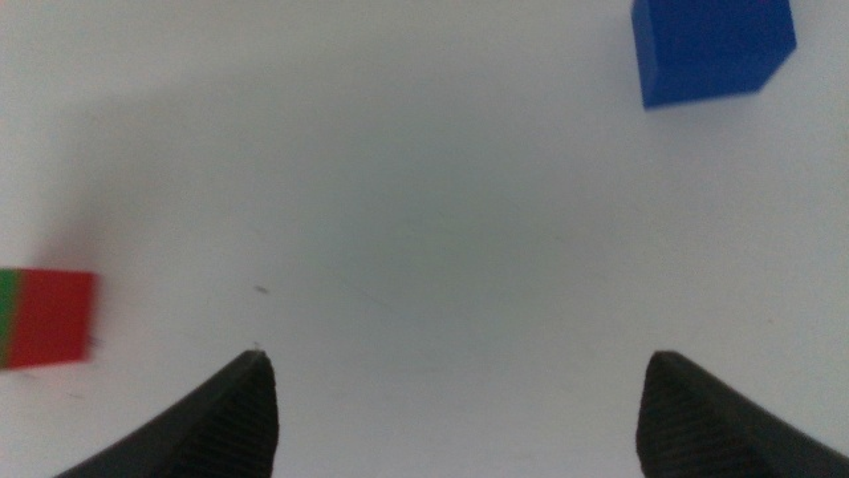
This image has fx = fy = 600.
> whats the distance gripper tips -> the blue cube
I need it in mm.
188 mm
